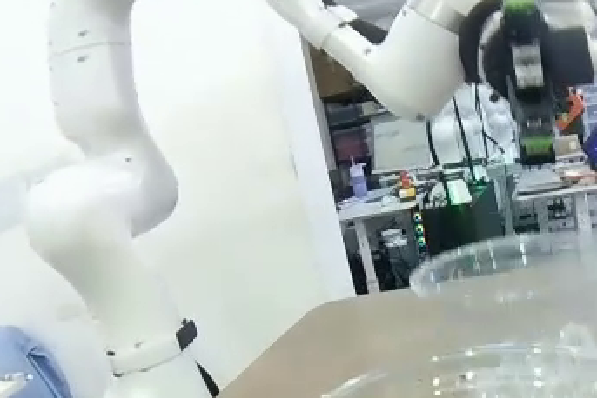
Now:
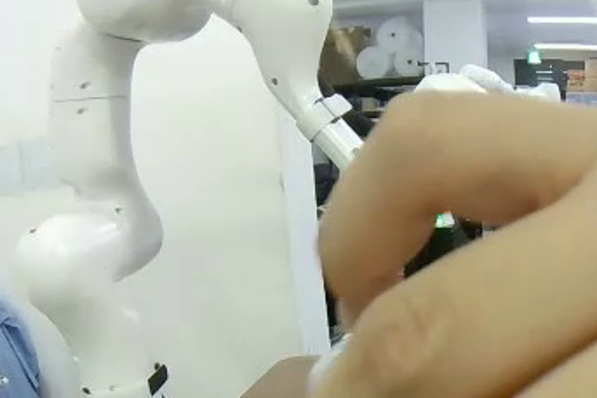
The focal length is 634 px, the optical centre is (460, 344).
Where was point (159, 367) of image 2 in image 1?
[186, 322]
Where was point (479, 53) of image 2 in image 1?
hidden
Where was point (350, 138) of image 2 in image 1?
[360, 41]
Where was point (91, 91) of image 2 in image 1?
[90, 38]
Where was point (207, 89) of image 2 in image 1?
[207, 85]
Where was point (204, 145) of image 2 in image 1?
[211, 141]
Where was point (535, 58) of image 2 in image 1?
hidden
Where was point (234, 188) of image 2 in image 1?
[246, 180]
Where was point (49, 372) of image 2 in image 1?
out of view
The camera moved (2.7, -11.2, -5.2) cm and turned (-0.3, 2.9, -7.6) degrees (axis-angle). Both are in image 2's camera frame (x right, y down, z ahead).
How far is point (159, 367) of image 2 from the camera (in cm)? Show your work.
In image 1: (186, 322)
Lens distortion: too large to triangulate
Depth ≈ 80.4 cm
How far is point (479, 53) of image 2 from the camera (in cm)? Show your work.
In image 1: hidden, so can't triangulate
Depth ≈ 505.9 cm
